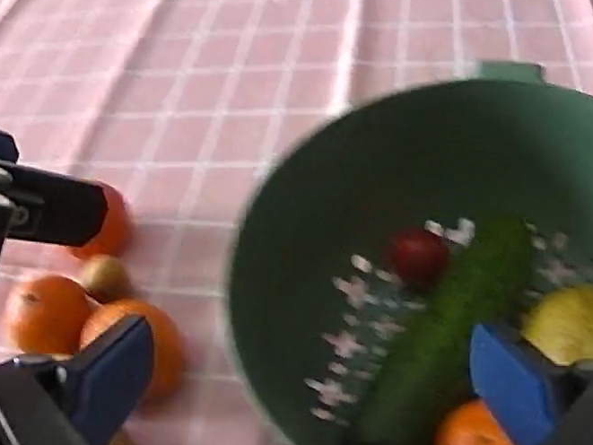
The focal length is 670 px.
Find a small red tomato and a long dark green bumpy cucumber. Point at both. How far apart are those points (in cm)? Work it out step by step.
Small red tomato: at (416, 252), depth ≈ 29.1 cm
Long dark green bumpy cucumber: at (446, 339), depth ≈ 24.2 cm
Offset across the image ≈ 2.7 cm
Depth offset = 29.1 − 24.2 = 4.9 cm
Total distance = √(offset across the image² + depth offset²) = √(2.7² + 4.9²) = 5.6 cm
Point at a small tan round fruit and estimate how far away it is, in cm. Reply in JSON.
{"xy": [104, 276], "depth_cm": 31.9}
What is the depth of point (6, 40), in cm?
54.9
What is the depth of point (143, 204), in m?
0.381
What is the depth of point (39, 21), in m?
0.564
